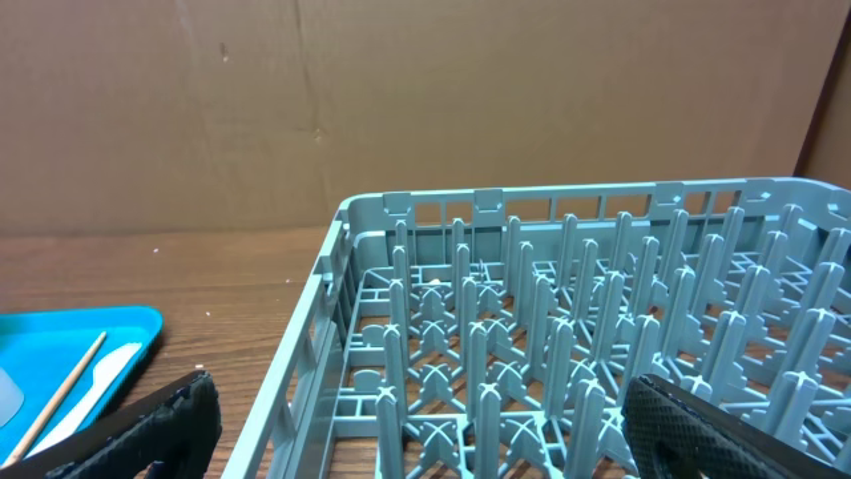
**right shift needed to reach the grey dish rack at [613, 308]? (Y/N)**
Y

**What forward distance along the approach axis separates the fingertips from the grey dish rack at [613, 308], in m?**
About 0.202 m

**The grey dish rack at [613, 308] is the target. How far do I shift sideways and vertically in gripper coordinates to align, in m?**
Right 0.143 m / down 0.112 m

